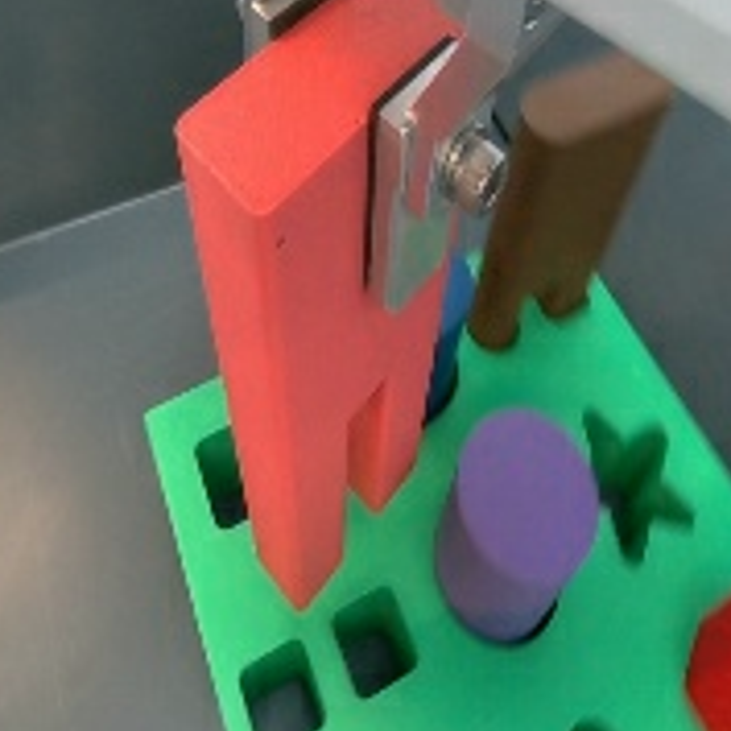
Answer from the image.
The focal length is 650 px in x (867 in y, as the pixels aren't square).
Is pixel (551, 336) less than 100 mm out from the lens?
no
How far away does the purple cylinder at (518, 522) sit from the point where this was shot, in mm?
Around 225 mm.
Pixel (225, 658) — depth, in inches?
Approximately 9.7 in.
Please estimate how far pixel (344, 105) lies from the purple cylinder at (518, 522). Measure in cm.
About 14.2 cm, straight-line.
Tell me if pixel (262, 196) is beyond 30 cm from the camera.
no
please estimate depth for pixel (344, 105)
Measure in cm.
Approximately 11.9 cm.
